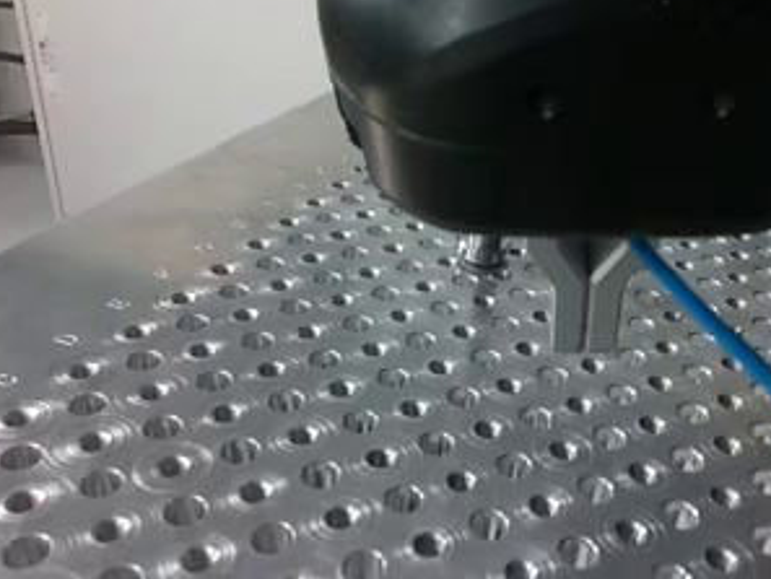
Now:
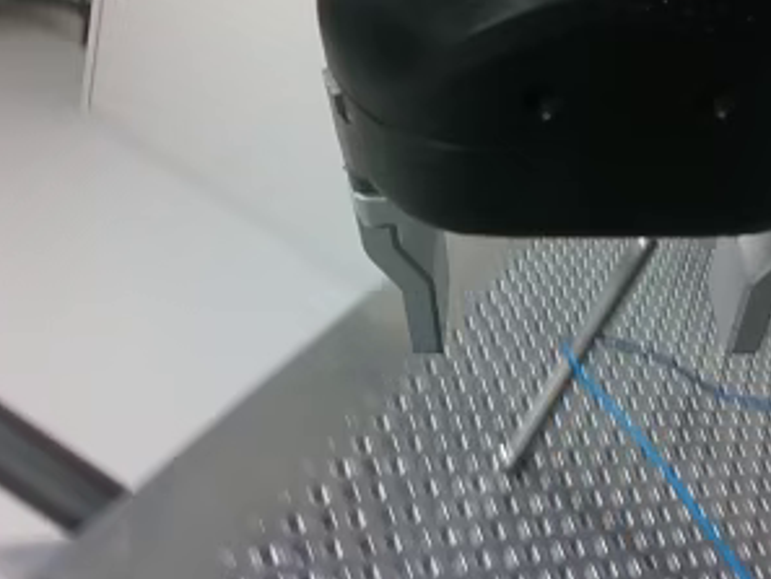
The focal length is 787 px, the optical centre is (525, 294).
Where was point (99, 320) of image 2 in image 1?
hidden
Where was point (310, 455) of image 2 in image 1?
[132, 302]
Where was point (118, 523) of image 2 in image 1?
out of view
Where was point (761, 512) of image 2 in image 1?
out of view
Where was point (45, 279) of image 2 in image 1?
hidden
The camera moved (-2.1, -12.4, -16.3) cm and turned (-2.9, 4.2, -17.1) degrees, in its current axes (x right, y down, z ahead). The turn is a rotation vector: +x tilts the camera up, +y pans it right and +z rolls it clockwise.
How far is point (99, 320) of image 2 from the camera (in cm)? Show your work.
Match in image 1: hidden, so can't triangulate
Depth by eye ≈ 126.6 cm
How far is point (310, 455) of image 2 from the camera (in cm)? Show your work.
Match in image 1: (132, 302)
Lens distortion: small
Corrected for the turn = (132, 302) rotated by (2.9, -4.2, 17.1) degrees = (78, 132)
Shift in y = 132 - 455 = -323 px
Pixels from centre = 132 - 294 = -162 px
Depth = (focal length · move down - pixels from centre · move ahead) / shift = (787 · (-12.4) - (-162) · (-16.3)) / (-323) = (-9758.8 - 2640.6) / (-323) = -12399.4 / (-323) = 38.4 cm
